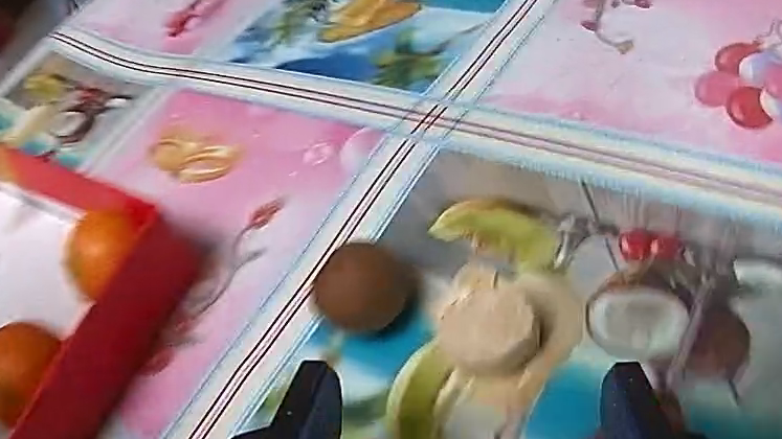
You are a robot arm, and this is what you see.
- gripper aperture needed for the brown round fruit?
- 1 in
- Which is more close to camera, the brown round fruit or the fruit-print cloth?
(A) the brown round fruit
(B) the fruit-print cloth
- (A) the brown round fruit
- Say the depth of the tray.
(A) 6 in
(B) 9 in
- (A) 6 in
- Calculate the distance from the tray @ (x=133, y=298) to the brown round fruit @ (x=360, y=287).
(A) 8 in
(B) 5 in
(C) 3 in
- (C) 3 in
